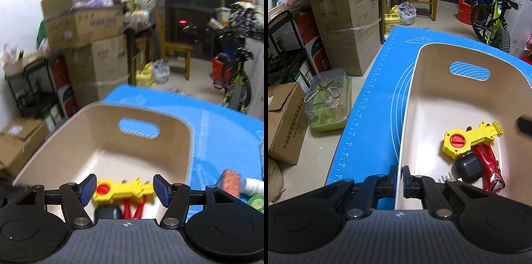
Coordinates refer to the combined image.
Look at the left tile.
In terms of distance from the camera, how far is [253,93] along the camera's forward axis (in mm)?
1066

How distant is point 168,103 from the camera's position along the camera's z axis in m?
0.497

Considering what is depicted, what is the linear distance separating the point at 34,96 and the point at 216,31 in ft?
4.631

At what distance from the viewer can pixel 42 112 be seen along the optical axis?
87.9cm

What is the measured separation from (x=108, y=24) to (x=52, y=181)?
946mm

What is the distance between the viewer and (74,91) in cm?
101.9

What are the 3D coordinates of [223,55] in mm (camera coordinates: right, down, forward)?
(1181, -1014, 1530)

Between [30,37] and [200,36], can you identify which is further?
[200,36]

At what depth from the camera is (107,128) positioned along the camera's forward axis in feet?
1.023

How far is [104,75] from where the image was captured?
919 mm

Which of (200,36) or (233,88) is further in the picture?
(200,36)

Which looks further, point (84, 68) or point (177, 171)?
point (84, 68)

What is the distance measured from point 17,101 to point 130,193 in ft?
3.658

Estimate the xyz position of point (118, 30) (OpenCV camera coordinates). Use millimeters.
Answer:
(-89, -710, 889)

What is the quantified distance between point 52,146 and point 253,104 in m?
1.583

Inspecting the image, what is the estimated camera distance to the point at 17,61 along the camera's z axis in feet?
2.012

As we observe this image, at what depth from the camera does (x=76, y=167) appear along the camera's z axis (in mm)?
285

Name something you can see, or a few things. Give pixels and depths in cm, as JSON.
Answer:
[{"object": "toys", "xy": [122, 190], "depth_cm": 23.9}]
